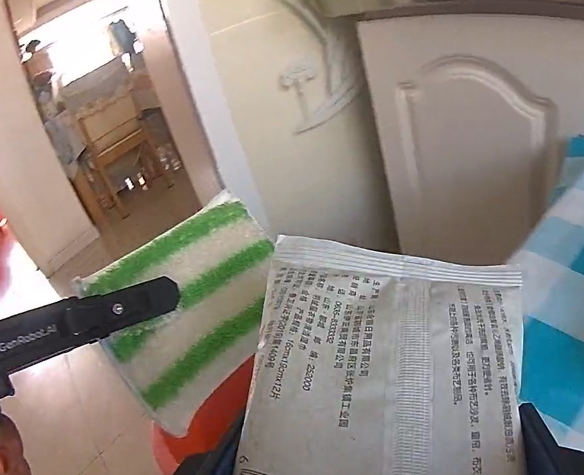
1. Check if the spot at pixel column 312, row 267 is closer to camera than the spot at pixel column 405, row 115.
Yes.
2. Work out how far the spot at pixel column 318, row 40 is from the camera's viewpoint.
0.704m.
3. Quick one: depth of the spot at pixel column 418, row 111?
0.625m.
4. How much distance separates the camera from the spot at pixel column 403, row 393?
0.100m.
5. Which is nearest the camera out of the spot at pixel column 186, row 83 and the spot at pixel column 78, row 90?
The spot at pixel column 186, row 83.
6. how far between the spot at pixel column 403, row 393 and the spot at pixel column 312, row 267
0.056m.
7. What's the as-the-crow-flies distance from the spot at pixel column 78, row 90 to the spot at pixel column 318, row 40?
1.874m.
